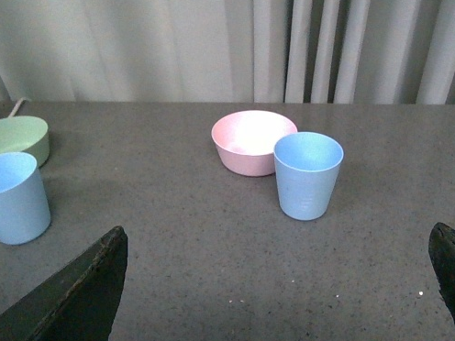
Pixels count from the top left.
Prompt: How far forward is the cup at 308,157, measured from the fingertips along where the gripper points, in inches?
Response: 11.9 in

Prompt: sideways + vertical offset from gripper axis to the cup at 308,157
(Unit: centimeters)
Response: Right by 6.5 cm, down by 15.5 cm

